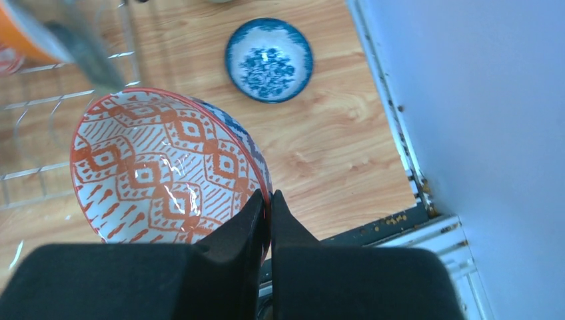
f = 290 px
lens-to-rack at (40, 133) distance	38 cm
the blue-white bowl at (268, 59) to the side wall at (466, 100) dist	27 cm
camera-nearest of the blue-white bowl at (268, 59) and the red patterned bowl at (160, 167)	the red patterned bowl
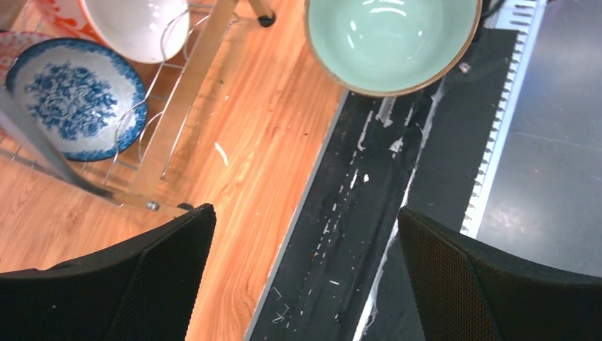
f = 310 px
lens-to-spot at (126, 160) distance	39 cm
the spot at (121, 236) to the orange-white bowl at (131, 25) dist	24 cm
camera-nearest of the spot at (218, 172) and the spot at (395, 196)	the spot at (395, 196)
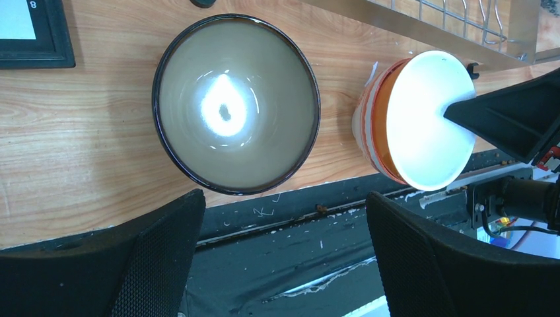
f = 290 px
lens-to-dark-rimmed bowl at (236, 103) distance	23 cm
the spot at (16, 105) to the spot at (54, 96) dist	2 cm
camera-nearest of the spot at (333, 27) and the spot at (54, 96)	the spot at (54, 96)
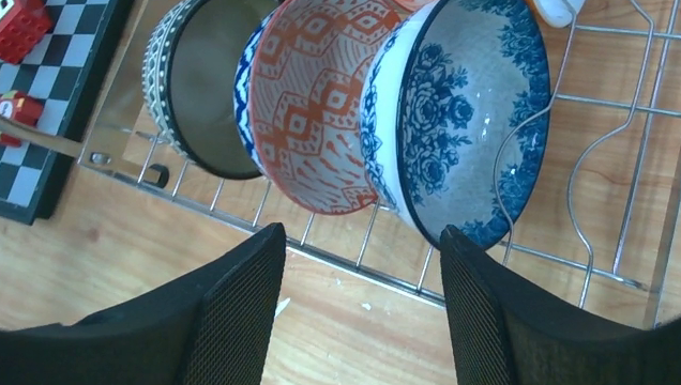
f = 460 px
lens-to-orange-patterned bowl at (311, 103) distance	27 cm
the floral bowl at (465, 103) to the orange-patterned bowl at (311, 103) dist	9 cm
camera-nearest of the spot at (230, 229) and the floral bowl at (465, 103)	the floral bowl at (465, 103)
